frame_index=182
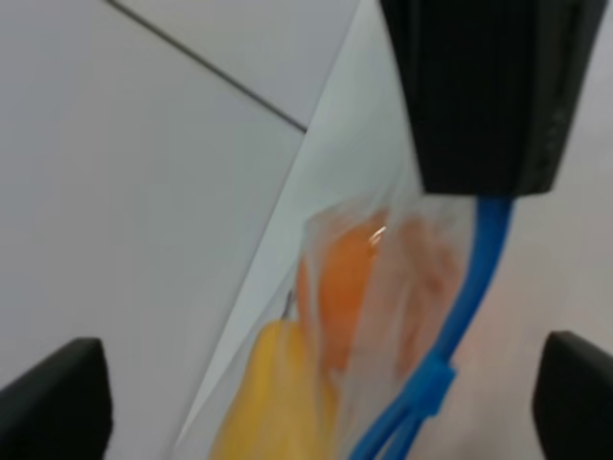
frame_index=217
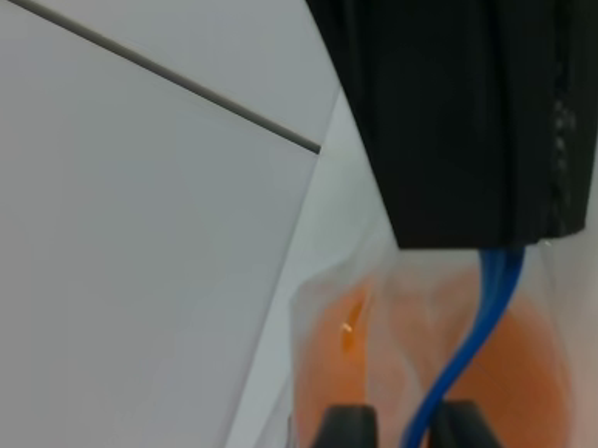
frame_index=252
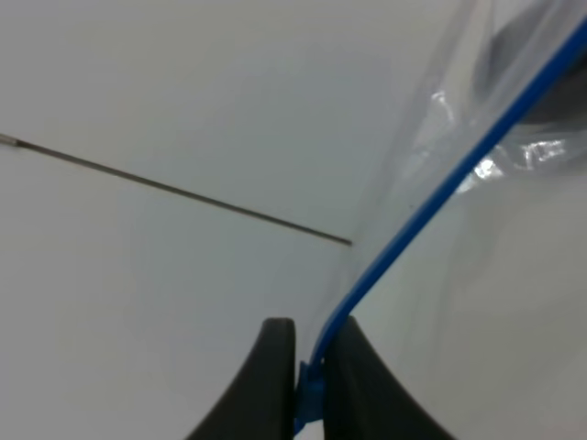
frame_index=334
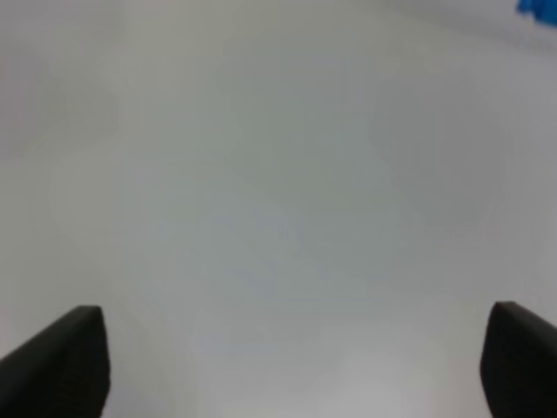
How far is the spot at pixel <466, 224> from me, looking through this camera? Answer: The spot at pixel <466, 224> sits about 0.270 m away.
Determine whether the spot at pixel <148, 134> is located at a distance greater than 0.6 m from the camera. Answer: no
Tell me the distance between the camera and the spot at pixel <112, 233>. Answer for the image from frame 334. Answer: Its depth is about 0.252 m.
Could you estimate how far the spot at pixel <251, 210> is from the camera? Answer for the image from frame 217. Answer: Somewhere near 0.617 m.
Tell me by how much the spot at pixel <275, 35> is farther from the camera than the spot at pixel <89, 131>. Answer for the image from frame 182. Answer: Approximately 0.118 m.
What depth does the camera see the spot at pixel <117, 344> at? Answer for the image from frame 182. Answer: The spot at pixel <117, 344> sits about 0.500 m away.
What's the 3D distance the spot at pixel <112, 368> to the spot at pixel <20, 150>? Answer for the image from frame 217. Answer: Just about 0.133 m.
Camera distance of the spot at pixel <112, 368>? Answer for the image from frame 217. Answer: Looks like 0.547 m.
